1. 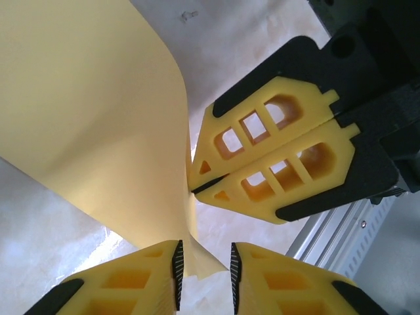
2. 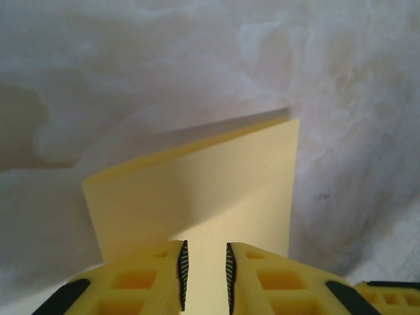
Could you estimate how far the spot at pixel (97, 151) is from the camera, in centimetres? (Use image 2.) 8.3
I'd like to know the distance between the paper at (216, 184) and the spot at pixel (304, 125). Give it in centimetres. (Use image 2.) 5.7
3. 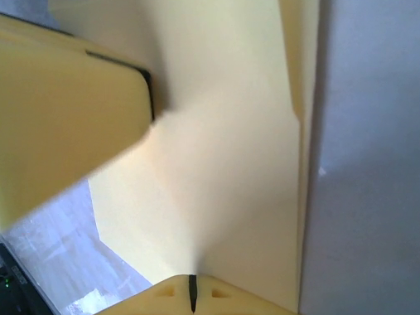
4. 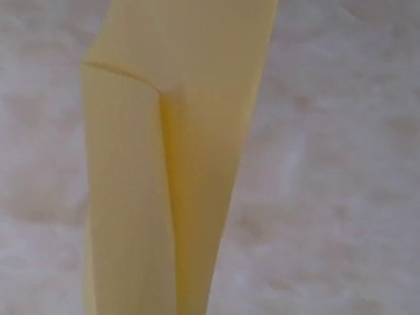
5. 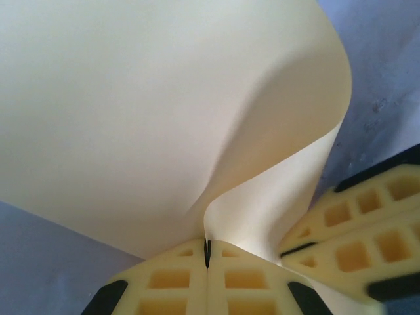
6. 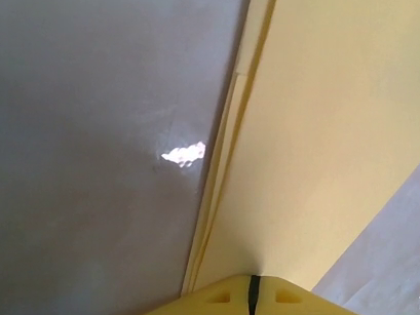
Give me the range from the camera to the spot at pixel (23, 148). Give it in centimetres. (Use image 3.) 5.4
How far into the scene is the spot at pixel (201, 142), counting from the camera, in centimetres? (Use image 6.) 7.3
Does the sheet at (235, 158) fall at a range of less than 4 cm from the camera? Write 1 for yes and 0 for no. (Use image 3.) 0
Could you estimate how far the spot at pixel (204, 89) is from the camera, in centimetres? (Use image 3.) 7.0
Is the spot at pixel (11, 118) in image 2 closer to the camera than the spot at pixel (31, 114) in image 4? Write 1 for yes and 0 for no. 1
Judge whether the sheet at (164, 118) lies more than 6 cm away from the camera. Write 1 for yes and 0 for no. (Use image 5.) 1
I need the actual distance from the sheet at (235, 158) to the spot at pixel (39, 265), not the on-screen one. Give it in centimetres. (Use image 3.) 26.7
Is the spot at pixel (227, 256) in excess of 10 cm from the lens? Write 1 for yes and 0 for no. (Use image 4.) 1
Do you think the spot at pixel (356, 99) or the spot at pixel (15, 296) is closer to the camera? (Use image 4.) spot at pixel (15, 296)
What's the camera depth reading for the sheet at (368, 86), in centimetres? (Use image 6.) 9.2
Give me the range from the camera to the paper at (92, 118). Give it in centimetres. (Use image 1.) 13.8
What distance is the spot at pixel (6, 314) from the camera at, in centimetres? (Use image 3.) 32.8
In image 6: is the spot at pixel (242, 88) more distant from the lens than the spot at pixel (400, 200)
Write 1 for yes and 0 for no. 0
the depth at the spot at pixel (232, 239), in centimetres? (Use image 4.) 32.6
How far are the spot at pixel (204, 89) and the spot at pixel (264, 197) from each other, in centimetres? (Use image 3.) 2.6
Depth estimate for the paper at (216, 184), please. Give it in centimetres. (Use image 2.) 10.9
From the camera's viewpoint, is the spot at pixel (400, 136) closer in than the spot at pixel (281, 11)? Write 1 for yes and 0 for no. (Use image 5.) 0
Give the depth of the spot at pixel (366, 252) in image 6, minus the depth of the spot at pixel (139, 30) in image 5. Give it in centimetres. 5.9
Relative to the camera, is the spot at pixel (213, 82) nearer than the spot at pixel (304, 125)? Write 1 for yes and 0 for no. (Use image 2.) 1
